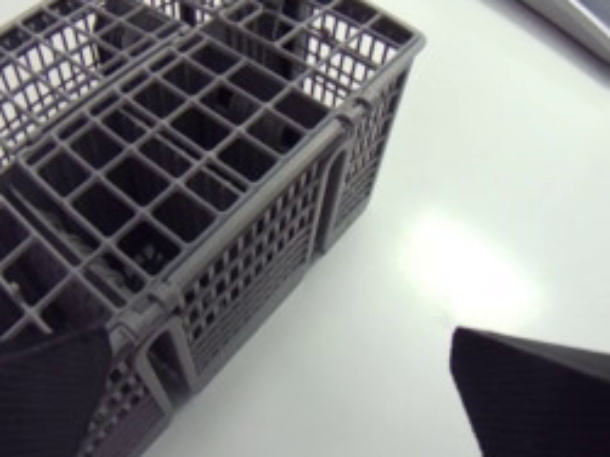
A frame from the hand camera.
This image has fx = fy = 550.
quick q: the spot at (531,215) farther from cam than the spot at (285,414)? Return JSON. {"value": true}
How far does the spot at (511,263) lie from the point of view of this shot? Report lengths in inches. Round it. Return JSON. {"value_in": 12}
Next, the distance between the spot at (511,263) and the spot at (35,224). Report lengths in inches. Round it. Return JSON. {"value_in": 10}
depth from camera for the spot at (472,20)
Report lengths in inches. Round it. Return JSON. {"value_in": 17}
